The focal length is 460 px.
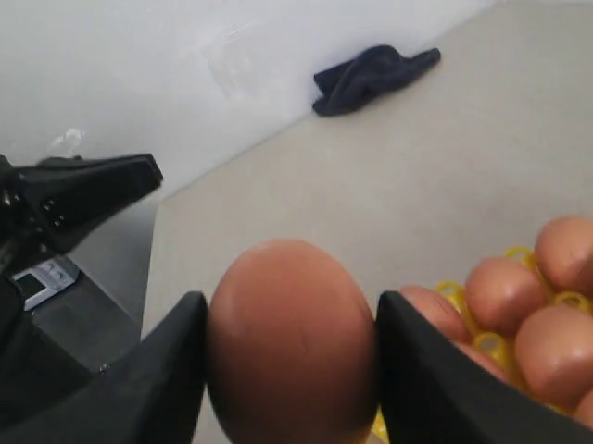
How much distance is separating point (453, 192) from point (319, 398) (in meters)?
0.38

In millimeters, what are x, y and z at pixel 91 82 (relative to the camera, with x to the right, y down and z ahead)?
(-299, -177, 675)

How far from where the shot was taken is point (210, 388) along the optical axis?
0.10m

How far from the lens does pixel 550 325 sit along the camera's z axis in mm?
209

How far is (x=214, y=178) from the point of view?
30.02 inches

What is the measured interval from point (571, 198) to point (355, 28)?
1.533 ft

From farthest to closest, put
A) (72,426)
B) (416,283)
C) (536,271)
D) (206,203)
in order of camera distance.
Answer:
(206,203) > (416,283) > (536,271) > (72,426)

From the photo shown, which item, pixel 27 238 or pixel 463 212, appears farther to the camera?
pixel 463 212

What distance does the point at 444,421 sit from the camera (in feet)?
0.24

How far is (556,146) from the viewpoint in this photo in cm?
42.1

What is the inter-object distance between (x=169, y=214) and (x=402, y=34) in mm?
477

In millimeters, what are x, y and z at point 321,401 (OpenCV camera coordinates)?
(5, 40, 91)

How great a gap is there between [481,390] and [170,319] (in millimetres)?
62

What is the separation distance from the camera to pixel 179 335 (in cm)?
9.2

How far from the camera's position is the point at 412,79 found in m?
0.68

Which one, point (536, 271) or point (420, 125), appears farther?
point (420, 125)

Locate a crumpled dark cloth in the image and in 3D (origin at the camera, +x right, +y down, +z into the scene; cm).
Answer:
[371, 77], at (11.1, -18.4, 66.9)

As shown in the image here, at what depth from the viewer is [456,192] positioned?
0.43 meters
